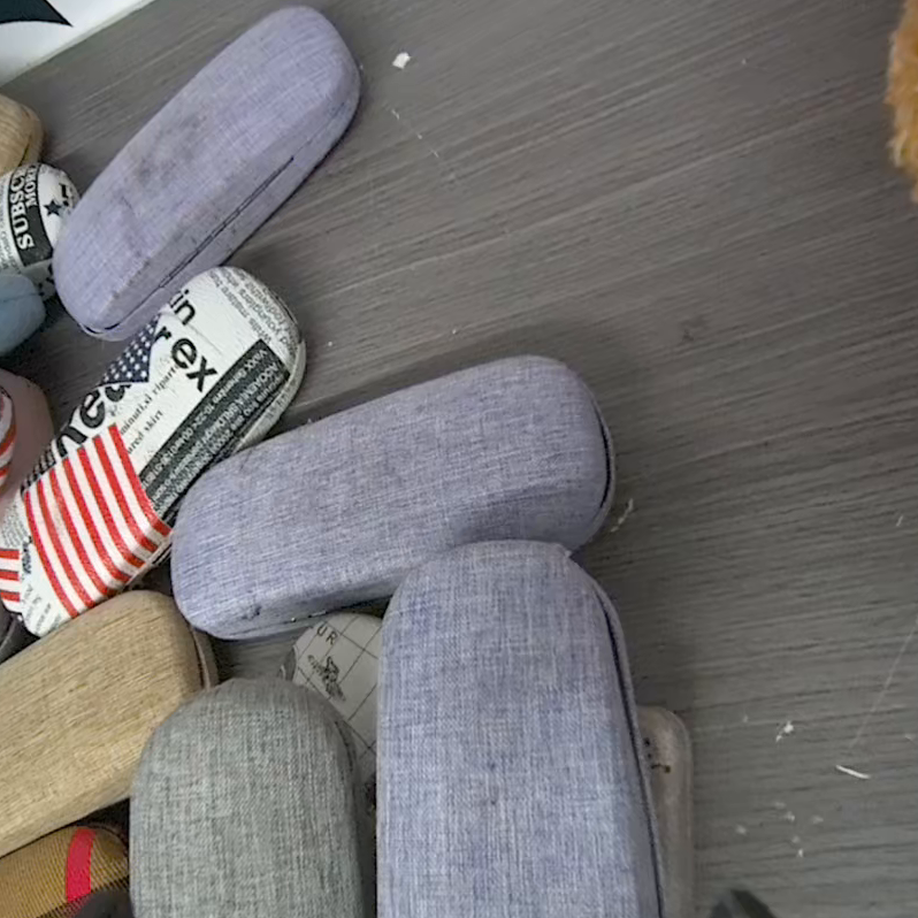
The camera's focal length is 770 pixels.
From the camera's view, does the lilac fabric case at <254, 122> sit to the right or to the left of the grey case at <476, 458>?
Left

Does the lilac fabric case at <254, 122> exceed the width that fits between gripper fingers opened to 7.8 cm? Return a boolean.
False

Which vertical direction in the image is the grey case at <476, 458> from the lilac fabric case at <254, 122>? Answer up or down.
Down

